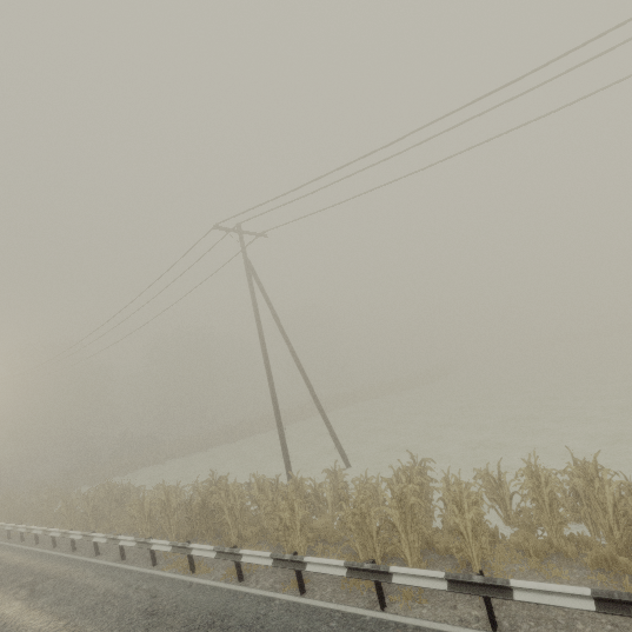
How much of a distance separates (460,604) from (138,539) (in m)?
9.60

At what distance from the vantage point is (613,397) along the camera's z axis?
2234 centimetres

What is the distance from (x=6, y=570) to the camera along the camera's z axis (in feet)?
44.0

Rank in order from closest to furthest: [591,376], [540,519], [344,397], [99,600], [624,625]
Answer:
[624,625]
[540,519]
[99,600]
[591,376]
[344,397]

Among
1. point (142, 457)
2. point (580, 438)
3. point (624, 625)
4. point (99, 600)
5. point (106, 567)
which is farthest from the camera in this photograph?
point (142, 457)

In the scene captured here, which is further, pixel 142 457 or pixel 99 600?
pixel 142 457

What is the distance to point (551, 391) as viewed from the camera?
28.4m

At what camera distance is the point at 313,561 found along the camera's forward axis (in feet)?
24.3

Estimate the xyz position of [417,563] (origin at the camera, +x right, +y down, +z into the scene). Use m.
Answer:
(2.14, 5.30, 7.70)

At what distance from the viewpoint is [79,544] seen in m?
15.3

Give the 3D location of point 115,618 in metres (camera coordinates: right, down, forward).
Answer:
(-4.63, 7.03, 8.22)

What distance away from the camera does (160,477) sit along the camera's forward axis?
3153 centimetres

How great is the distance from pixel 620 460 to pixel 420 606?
34.4 feet

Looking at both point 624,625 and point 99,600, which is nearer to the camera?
point 624,625

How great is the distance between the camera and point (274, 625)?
6.76 metres

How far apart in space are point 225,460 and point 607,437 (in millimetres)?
27405

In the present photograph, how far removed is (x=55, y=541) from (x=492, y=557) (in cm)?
1760

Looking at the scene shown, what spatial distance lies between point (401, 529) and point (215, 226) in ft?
44.9

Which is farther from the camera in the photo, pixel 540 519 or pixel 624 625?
pixel 540 519
